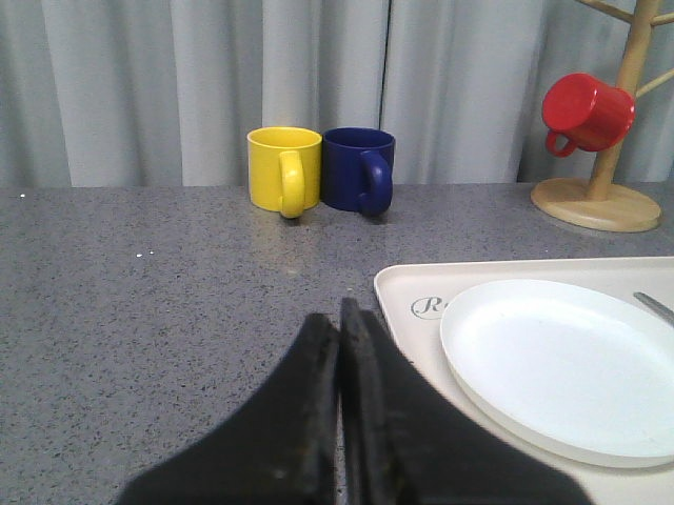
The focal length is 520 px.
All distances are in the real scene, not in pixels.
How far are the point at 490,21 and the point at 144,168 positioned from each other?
0.48 metres

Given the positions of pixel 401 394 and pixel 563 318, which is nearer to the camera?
pixel 401 394

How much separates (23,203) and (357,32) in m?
0.44

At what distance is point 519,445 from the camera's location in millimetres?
319

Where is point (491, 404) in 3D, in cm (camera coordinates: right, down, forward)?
(9.8, 11.2, 33.1)

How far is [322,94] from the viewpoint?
67.0 centimetres

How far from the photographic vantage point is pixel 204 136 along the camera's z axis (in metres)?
0.65

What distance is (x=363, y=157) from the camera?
0.59m

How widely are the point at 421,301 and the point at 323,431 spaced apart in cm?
38.5

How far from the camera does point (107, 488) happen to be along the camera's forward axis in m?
0.28

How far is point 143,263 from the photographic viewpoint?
498 mm

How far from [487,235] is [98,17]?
502 mm

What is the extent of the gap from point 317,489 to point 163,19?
2.111ft

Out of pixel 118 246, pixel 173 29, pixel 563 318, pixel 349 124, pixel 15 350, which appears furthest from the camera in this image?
pixel 349 124

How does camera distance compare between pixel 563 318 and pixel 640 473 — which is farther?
pixel 563 318

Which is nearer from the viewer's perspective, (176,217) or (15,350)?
(15,350)

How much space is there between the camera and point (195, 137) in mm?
652

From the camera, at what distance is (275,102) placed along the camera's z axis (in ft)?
2.12

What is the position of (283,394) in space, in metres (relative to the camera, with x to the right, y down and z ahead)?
(-0.009, 0.026, 0.082)

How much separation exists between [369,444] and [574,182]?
2.364 feet

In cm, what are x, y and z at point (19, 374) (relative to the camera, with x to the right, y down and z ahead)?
(-21.8, 9.9, 35.7)

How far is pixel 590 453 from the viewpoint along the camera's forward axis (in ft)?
0.99

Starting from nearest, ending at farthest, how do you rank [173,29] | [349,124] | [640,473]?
[640,473], [173,29], [349,124]
